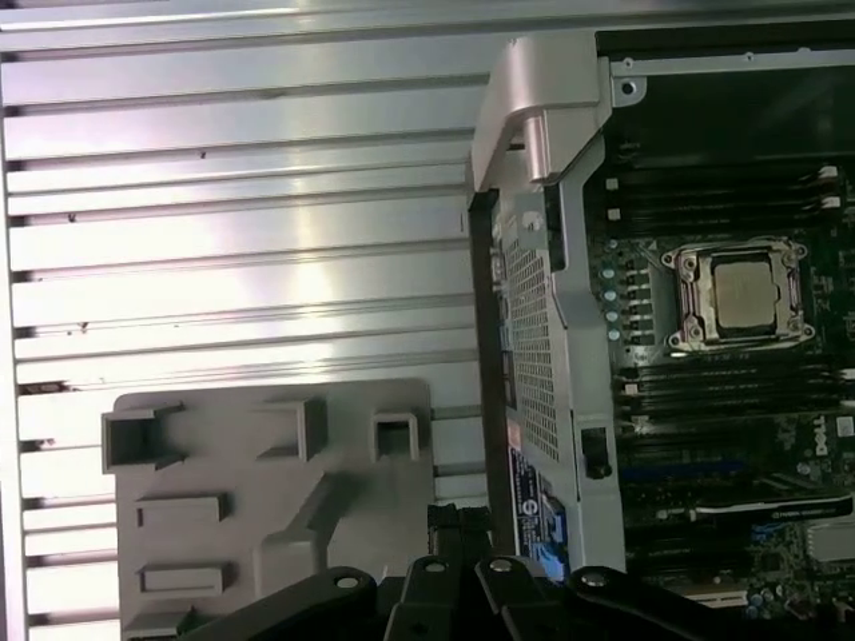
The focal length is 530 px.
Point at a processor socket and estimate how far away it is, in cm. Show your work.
Pixel: (740, 297)
Edge pixels: (679, 300), (799, 290)
Span in the image = sqrt((799 - 679)^2 + (300 - 290)^2) = 120 px
True span ≈ 8.4 cm
Depth = focal length * true span / span in the image = 530 * 8.4 / 120 = 37.1 cm
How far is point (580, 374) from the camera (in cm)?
20.6
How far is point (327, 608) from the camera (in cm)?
9.4
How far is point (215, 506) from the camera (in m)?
0.348
